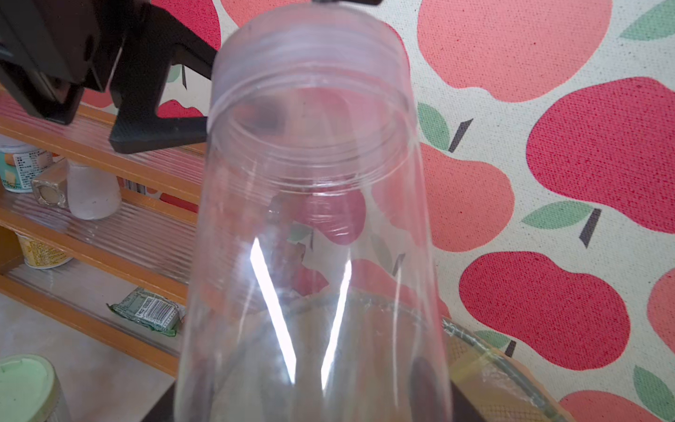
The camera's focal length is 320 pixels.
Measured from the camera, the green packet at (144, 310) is 0.459 m away.
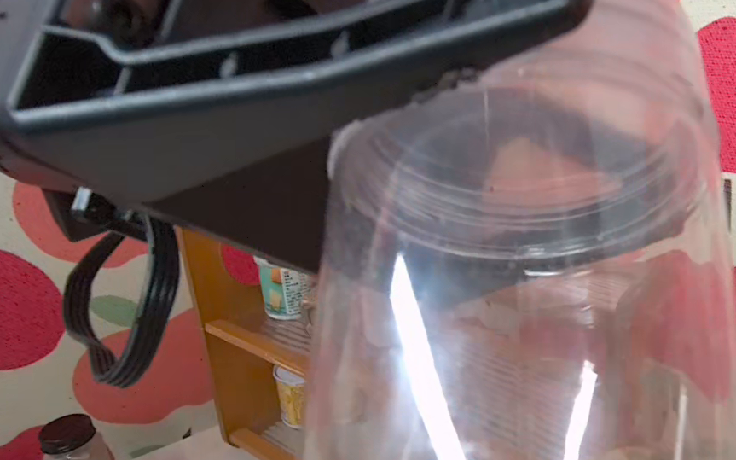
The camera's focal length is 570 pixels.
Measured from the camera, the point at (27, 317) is 0.728 m away.
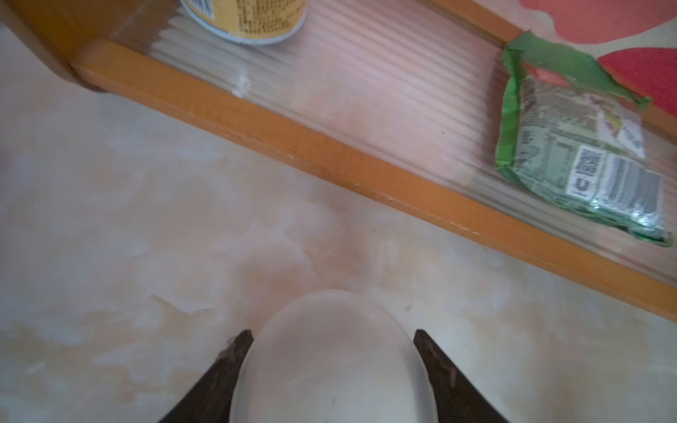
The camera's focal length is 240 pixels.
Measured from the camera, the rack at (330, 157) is 0.123 m away.
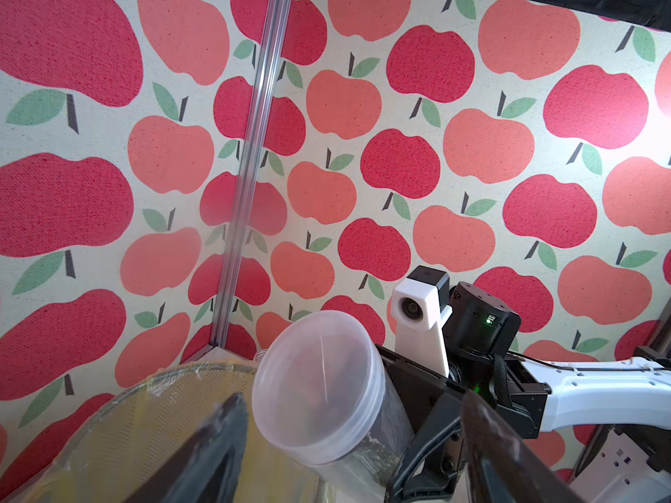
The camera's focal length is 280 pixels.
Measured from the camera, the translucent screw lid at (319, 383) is 0.130 m away.
